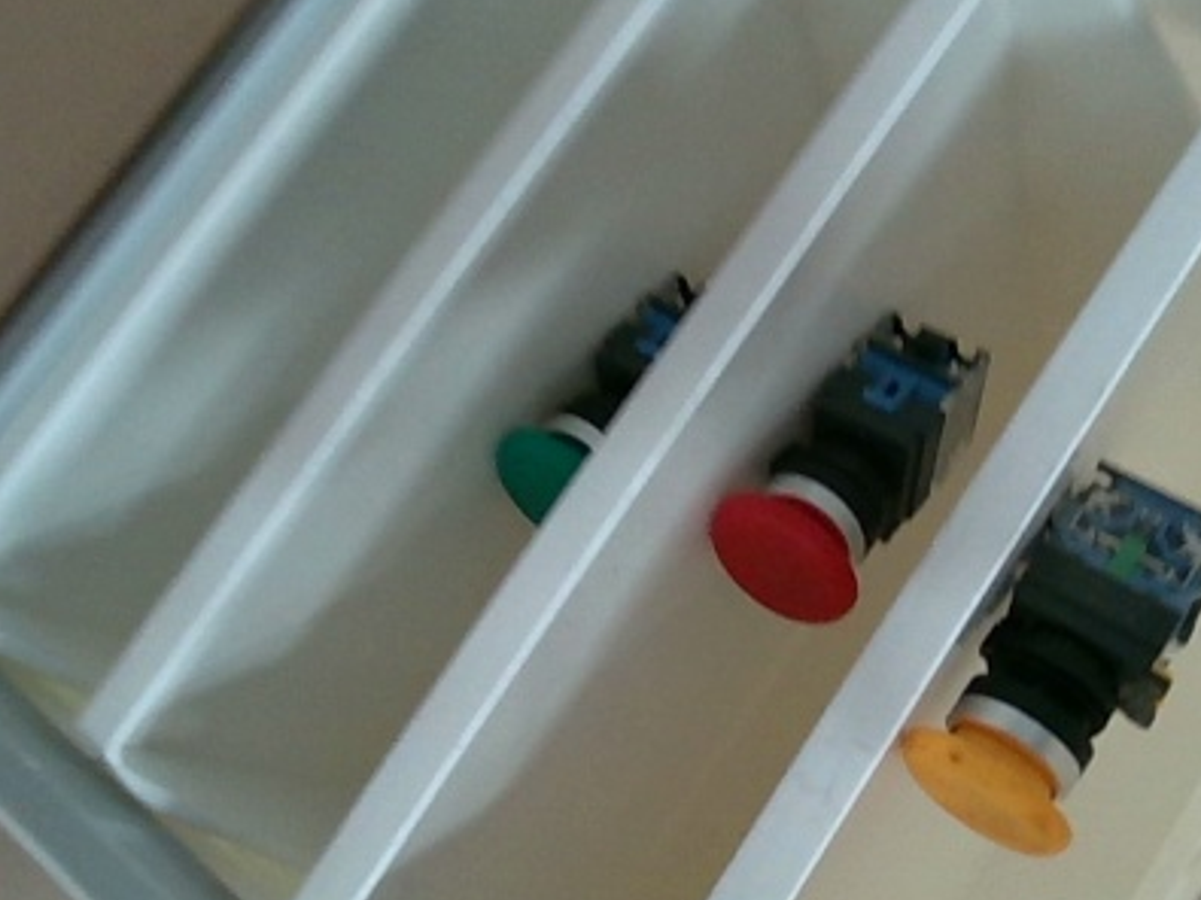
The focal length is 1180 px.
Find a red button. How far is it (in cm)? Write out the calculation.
Location: (789, 551)
Edges: (712, 519), (859, 592)
Apparent size = sqrt((859 - 712)^2 + (592 - 519)^2) = 164 px
Actual size: about 3.6 cm
Depth = focal length * actual size / apparent size = 1180 * 3.6 / 164 = 25.9 cm
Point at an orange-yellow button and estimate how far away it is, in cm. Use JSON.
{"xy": [998, 779], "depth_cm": 22.1}
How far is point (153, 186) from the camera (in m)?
0.28
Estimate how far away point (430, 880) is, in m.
0.24
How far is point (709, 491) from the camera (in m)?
0.26
